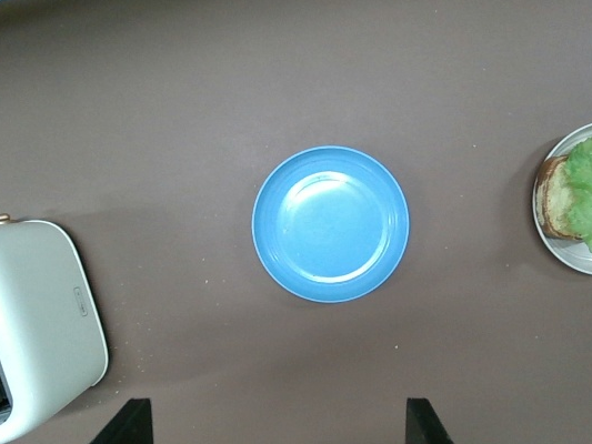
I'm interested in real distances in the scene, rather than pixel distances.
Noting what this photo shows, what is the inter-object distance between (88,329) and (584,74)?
27.92 inches

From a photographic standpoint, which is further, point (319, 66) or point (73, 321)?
point (319, 66)

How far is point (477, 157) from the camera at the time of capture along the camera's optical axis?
1.834 feet

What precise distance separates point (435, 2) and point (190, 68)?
32.4cm

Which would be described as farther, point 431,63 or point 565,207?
point 431,63

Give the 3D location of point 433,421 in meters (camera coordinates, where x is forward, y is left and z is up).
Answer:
(0.127, -0.042, -0.061)

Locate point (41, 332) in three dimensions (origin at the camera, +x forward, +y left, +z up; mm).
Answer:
(448, 265, -116)

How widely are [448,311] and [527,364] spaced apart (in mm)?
134

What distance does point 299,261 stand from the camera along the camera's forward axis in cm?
56.0

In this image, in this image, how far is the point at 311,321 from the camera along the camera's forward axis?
0.57m

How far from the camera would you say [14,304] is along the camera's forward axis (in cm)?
42.7

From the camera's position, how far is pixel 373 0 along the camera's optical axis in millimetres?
556

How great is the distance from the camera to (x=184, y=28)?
562 mm

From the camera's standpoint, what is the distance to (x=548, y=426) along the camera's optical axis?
1.863 feet

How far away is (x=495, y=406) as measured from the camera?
569 millimetres

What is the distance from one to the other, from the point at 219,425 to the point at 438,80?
0.55 metres

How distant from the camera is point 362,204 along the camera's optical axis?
21.86 inches

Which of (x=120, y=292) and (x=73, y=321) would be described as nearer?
(x=73, y=321)

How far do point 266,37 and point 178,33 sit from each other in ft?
0.37

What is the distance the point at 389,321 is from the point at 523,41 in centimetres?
40.2

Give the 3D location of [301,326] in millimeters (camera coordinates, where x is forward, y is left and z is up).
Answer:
(572, -7, -141)
